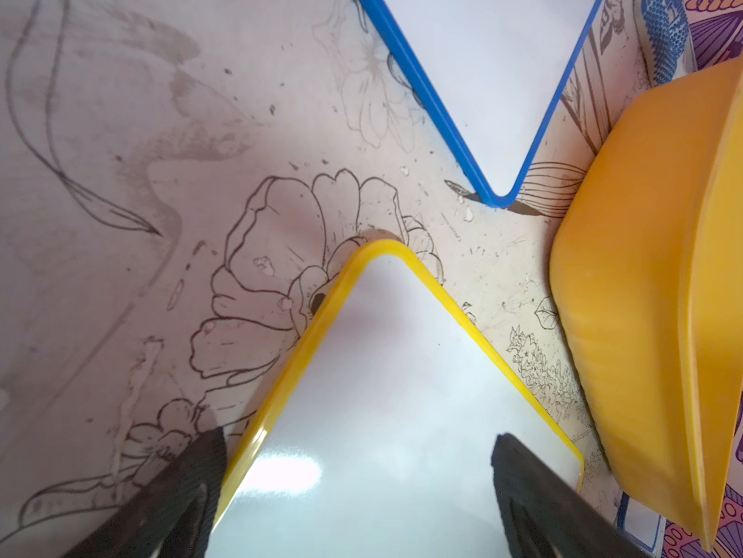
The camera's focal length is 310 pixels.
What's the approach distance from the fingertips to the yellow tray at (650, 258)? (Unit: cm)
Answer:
about 7.7 centimetres
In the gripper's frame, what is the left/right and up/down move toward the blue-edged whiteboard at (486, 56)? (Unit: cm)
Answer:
right: 6.1 centimetres, up: 10.7 centimetres
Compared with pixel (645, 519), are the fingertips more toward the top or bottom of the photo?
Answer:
top
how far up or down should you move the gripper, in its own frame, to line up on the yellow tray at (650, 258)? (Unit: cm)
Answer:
up: 2.5 centimetres
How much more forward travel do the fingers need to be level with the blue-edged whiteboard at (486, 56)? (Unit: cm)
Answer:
about 11.4 centimetres
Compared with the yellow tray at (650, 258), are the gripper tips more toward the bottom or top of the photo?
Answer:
bottom
